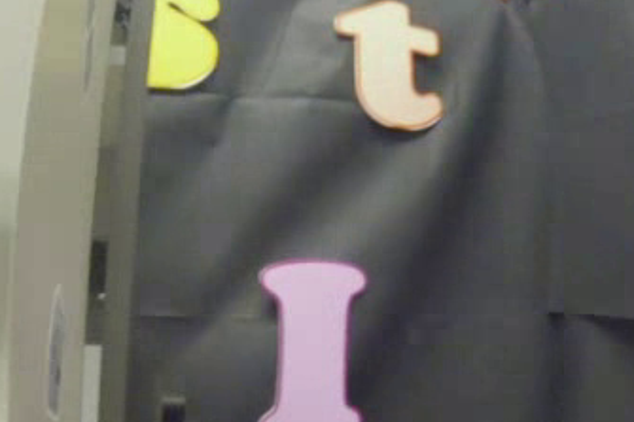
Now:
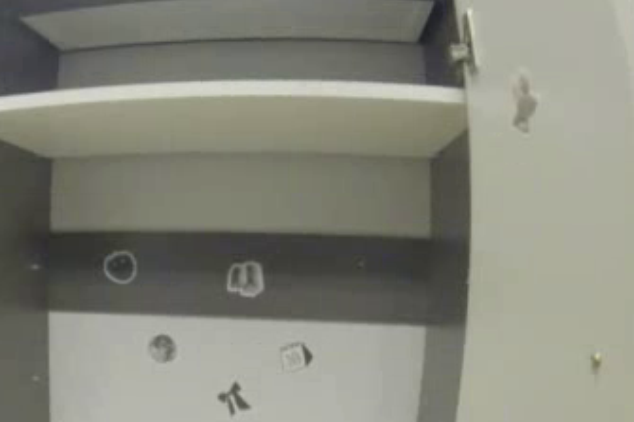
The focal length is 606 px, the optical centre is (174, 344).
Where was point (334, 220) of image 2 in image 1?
hidden
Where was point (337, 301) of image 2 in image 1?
hidden
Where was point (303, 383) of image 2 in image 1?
out of view
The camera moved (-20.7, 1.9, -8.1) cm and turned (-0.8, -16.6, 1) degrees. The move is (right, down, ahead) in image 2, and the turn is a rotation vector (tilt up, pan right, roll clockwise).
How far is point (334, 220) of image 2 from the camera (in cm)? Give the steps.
Match in image 1: hidden, so can't triangulate
Estimated depth ≈ 76.6 cm
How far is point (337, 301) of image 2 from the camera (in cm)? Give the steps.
Match in image 1: hidden, so can't triangulate
Estimated depth ≈ 78.6 cm
